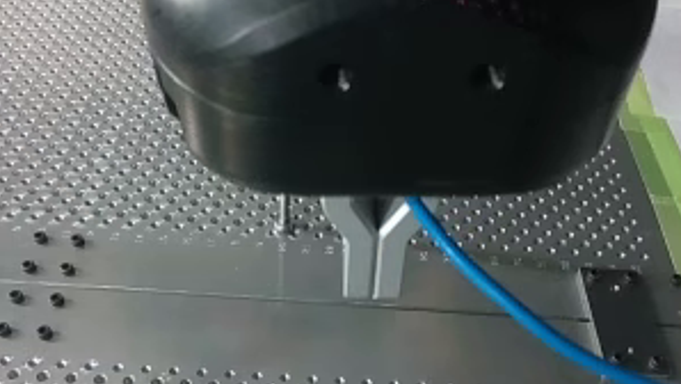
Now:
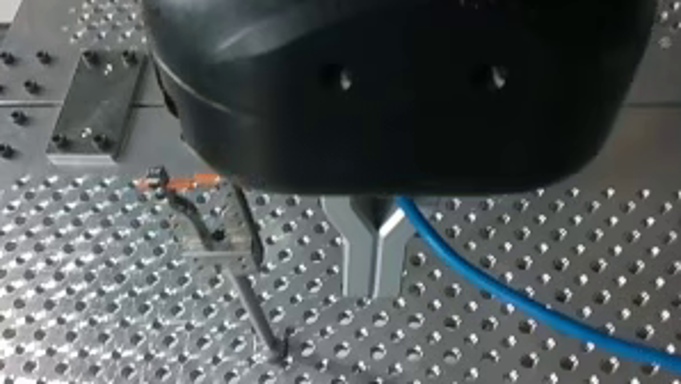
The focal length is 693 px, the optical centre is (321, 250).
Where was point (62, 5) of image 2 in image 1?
out of view
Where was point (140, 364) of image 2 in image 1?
out of view
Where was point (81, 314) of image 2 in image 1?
out of view
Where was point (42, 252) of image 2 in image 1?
out of view
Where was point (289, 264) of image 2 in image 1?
out of view
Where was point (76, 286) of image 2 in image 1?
out of view
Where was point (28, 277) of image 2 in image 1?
out of view
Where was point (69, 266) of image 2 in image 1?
out of view
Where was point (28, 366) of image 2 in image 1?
out of view
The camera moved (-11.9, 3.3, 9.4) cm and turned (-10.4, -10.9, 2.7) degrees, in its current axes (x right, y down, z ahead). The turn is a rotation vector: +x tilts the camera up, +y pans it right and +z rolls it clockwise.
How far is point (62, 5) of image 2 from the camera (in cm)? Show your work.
In image 1: out of view, so can't triangulate
Depth ≈ 56.6 cm
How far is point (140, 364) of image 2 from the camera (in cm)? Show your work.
In image 1: out of view, so can't triangulate
Depth ≈ 39.7 cm
